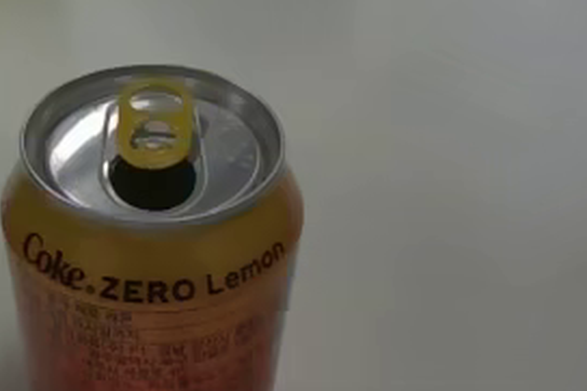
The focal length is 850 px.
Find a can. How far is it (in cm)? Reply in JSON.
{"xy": [152, 255], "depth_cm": 16.2}
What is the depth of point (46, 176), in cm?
16.8
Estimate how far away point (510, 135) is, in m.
0.396
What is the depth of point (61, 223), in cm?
16.5
